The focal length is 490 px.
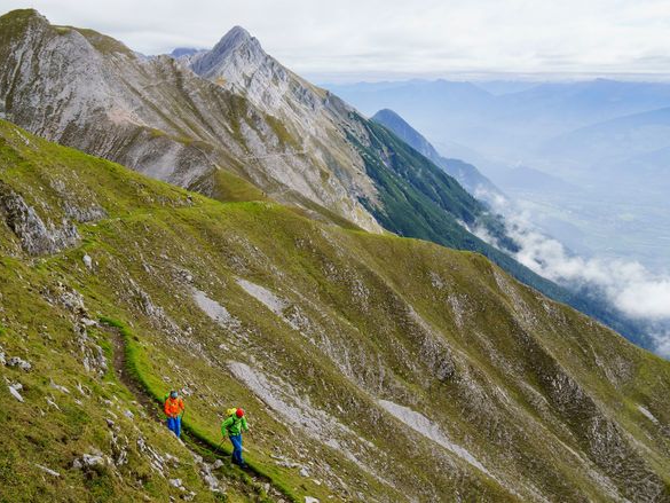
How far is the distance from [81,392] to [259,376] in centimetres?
2549

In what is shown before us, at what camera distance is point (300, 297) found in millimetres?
66682

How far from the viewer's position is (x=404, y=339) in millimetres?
77432

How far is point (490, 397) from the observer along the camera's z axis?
7708 centimetres

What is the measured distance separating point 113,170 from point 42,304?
43013mm

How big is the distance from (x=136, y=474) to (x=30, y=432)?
4.43 metres

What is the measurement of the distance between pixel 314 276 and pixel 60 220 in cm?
3984

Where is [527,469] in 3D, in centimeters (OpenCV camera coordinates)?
(2799, 3172, 7119)

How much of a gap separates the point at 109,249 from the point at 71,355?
22341 millimetres

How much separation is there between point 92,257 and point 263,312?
823 inches

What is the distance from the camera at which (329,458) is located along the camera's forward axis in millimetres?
40524

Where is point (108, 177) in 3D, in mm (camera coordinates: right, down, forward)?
(-30264, -9910, 64282)

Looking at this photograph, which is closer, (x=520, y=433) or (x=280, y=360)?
(x=280, y=360)

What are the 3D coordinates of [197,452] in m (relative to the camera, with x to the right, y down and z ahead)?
(-7.27, 10.60, 25.54)

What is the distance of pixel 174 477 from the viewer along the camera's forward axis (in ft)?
70.5

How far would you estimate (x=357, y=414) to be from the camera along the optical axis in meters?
52.5

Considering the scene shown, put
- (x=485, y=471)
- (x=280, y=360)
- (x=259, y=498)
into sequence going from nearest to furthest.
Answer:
1. (x=259, y=498)
2. (x=280, y=360)
3. (x=485, y=471)

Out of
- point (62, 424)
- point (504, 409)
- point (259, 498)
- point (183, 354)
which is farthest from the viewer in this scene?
point (504, 409)

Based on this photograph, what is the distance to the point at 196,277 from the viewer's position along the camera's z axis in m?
53.6

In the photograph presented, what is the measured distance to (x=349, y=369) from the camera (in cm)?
6322

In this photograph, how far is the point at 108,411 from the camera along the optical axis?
21497 mm

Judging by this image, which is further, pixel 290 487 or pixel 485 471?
pixel 485 471

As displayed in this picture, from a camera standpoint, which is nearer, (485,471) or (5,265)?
(5,265)
